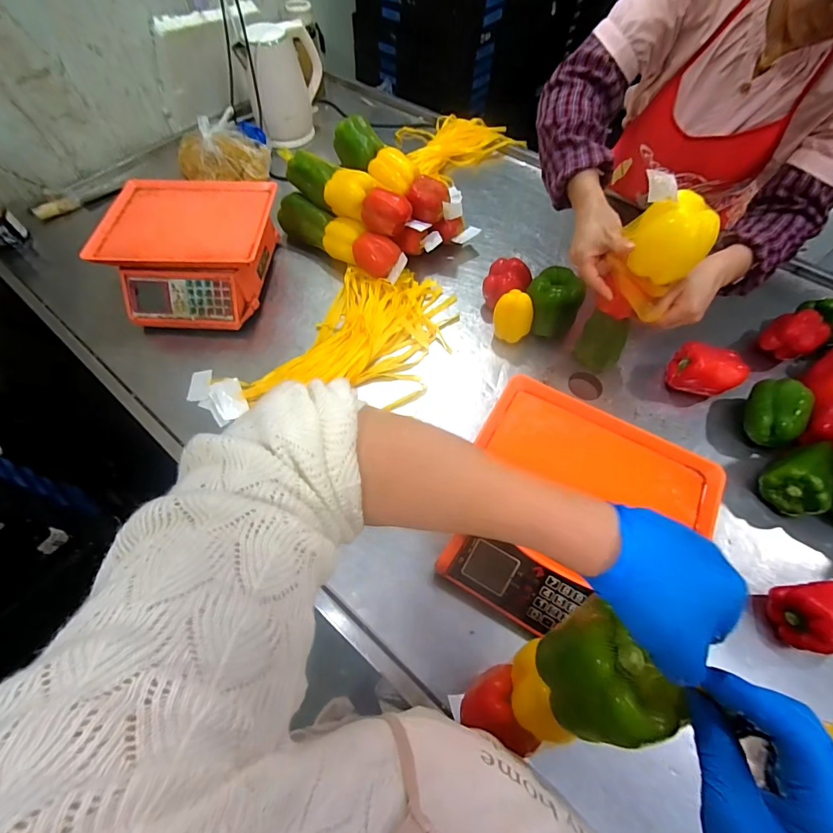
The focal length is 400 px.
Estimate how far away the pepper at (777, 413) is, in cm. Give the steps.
Opposite edges: (742, 412), (812, 412)
Physical size ≈ 11.2 cm
Size in pixels = 812 − 742 = 70 px
Depth = focal length × physical size / size in pixels = 400 × 11.2 / 70 = 64.0 cm
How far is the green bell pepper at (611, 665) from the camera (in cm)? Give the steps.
Opposite edges: (557, 625), (660, 742)
Physical size ≈ 12.0 cm
Size in pixels = √((660 − 557)² + (742 − 625)²) = 156 px
Depth = focal length × physical size / size in pixels = 400 × 12.0 / 156 = 30.8 cm
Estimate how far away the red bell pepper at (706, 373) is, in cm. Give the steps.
Opposite edges: (668, 362), (744, 381)
Physical size ≈ 13.4 cm
Size in pixels = √((744 − 668)² + (381 − 362)²) = 78 px
Depth = focal length × physical size / size in pixels = 400 × 13.4 / 78 = 68.7 cm
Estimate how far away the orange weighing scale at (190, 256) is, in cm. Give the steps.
Opposite edges: (78, 254), (273, 254)
Physical size ≈ 38.2 cm
Size in pixels = 273 − 78 = 195 px
Depth = focal length × physical size / size in pixels = 400 × 38.2 / 195 = 78.4 cm
